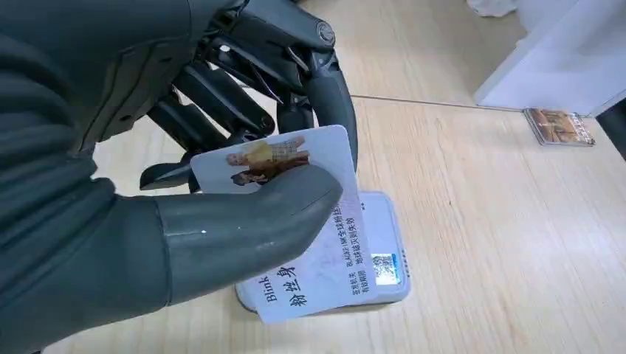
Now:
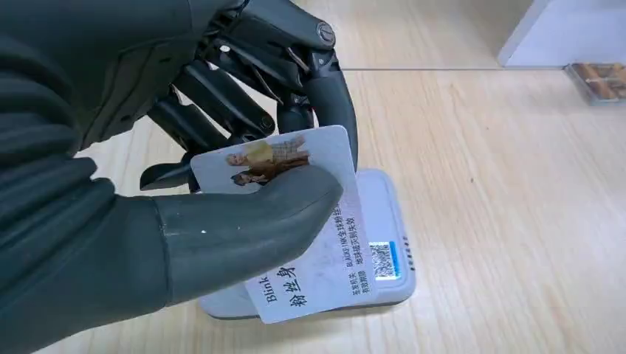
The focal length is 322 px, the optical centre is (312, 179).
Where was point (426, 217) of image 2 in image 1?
[414, 233]
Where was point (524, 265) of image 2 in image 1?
[486, 275]
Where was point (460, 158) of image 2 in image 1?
[441, 184]
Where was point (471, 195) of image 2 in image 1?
[449, 216]
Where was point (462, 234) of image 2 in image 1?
[441, 248]
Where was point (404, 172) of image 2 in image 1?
[398, 194]
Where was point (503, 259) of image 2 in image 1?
[471, 270]
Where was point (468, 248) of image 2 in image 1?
[446, 260]
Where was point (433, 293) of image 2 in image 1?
[419, 295]
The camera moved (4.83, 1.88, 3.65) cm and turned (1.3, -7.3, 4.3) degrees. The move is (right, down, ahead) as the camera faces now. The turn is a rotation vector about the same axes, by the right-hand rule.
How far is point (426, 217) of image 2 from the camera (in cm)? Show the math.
Match in image 1: (414, 233)
Lens distortion: small
Corrected for the turn = (414, 233) rotated by (-1.3, 7.3, -4.3) degrees = (466, 234)
Parallax in x = 466 - 426 = 40 px
Pixels from centre = 466 - 312 = 154 px
Depth = (focal length * move right - pixels from centre * move ahead) / parallax = (322 * 4.83 - 154 * 3.65) / 40 = (1555.26 - 562.1) / 40 = 993.16 / 40 = 24.8 cm
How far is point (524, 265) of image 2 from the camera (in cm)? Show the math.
Match in image 1: (486, 275)
Lens distortion: small
Corrected for the turn = (486, 275) rotated by (-1.3, 7.3, -4.3) degrees = (553, 275)
Parallax in x = 553 - 524 = 29 px
Pixels from centre = 553 - 312 = 241 px
Depth = (focal length * move right - pixels from centre * move ahead) / parallax = (322 * 4.83 - 241 * 3.65) / 29 = (1555.26 - 879.65) / 29 = 675.61 / 29 = 23.3 cm
